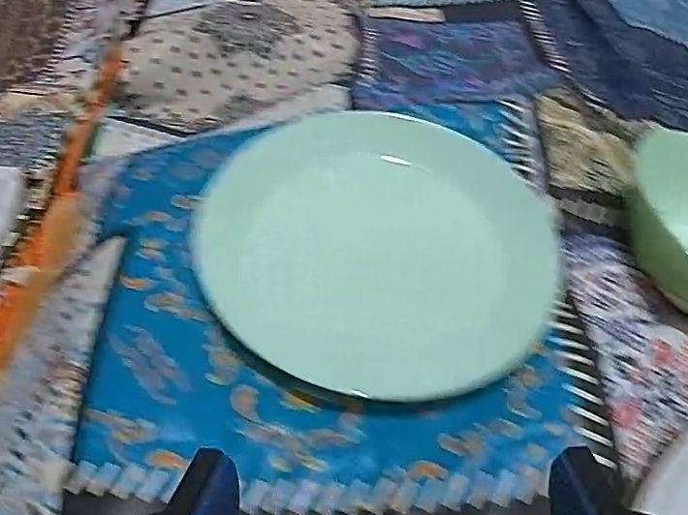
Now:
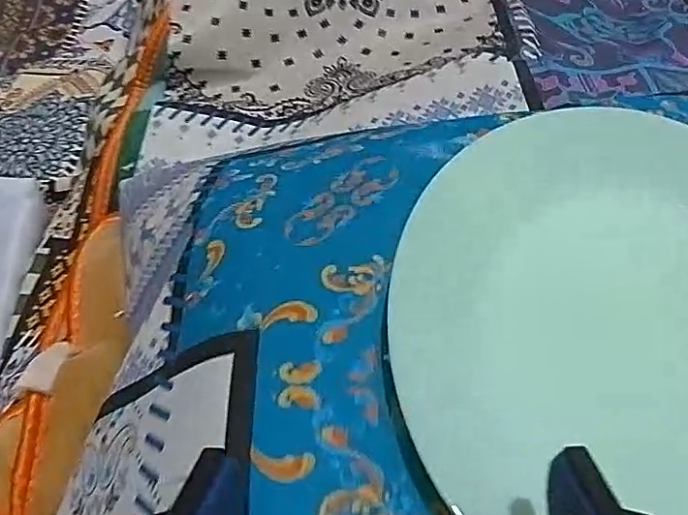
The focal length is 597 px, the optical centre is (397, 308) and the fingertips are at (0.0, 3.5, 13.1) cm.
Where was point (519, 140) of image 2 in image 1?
[300, 130]
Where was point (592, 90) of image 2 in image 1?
[394, 105]
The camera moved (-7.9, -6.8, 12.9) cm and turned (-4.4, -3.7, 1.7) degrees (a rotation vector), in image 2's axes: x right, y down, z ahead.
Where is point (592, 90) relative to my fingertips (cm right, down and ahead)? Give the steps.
In image 1: (394, 105)
Lens distortion: too large to triangulate
Estimated depth ≈ 27.6 cm
Right of the camera ≈ 9.8 cm
Down from the camera ≈ -11.1 cm
Offset = (right, down, depth) − fingertips = (9.8, -11.1, 27.6) − (0.0, 3.5, 13.1) = (9.8, -14.6, 14.5) cm
Between the fingers? no
